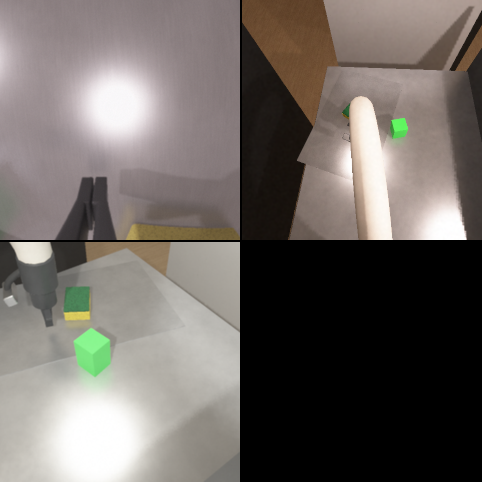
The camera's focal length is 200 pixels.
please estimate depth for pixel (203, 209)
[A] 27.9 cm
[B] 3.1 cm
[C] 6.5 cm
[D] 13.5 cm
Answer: [D] 13.5 cm
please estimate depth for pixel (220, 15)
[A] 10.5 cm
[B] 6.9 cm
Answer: [A] 10.5 cm
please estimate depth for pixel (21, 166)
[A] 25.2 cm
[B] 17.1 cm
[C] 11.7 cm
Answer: [C] 11.7 cm
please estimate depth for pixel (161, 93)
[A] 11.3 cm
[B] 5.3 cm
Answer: [A] 11.3 cm
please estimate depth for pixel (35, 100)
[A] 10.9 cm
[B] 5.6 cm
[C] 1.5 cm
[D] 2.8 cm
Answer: [A] 10.9 cm
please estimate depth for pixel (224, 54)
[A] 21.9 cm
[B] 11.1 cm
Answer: [B] 11.1 cm
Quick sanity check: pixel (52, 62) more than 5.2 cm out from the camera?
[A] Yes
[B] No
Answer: [A] Yes
